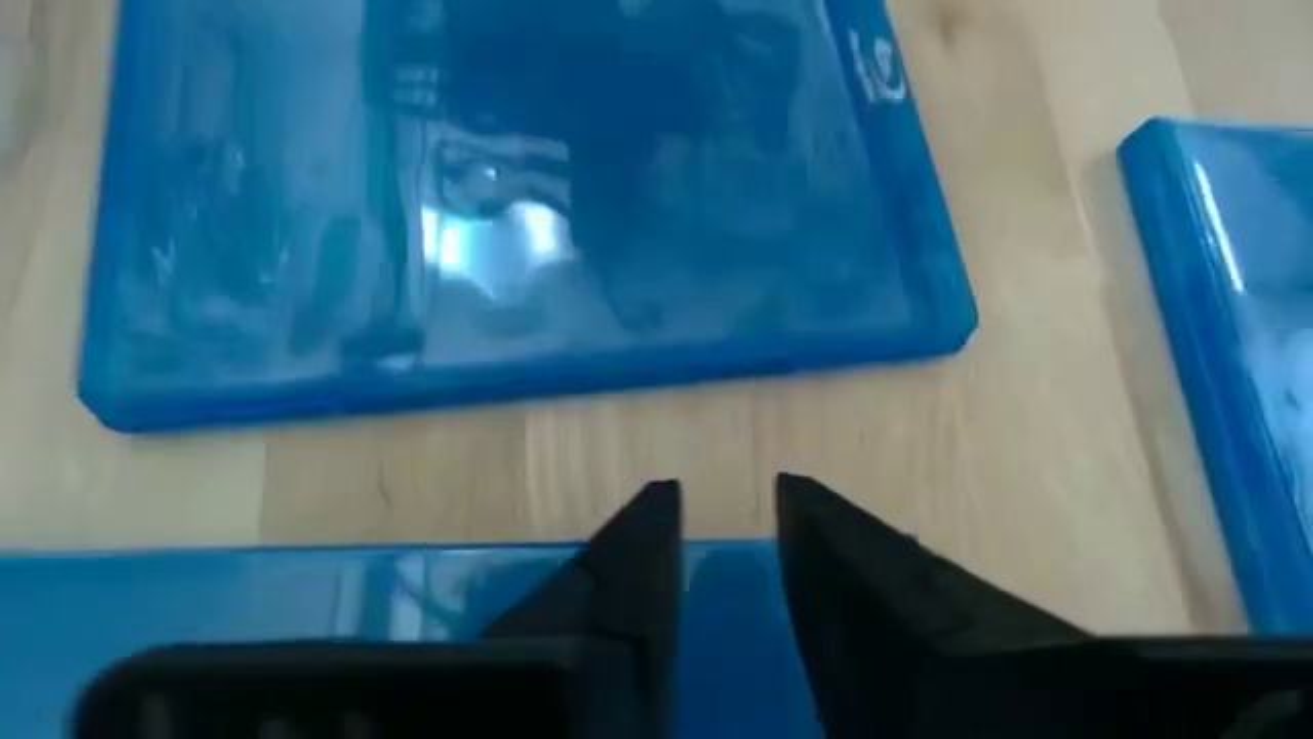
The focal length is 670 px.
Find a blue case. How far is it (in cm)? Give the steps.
Location: (462, 202)
Opposite edges: (99, 215), (946, 215)
Apparent size = 946 - 99 = 847 px
Physical size: about 16.7 cm
Depth = focal length * physical size / apparent size = 670 * 16.7 / 847 = 13.2 cm
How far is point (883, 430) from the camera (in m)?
0.14
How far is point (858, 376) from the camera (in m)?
0.14
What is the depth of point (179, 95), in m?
0.13
